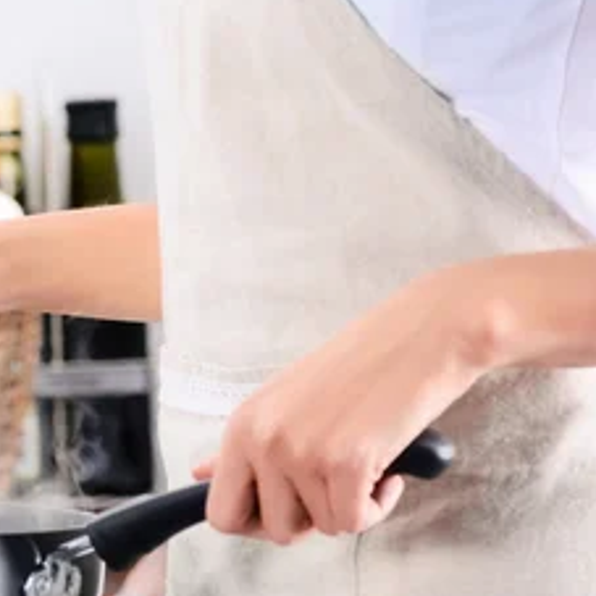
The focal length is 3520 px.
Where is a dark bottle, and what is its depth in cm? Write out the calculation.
Location: (98, 347)
Opposite edges: (93, 101), (103, 494)
Span in pixels = √((103 - 93)² + (494 - 101)²) = 393 px
Physical span ≈ 24.6 cm
Depth = focal length × physical span / span in pixels = 3520 × 24.6 / 393 = 220.3 cm
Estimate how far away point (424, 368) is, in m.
1.234
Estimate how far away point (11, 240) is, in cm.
146.3
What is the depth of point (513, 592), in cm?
133.9
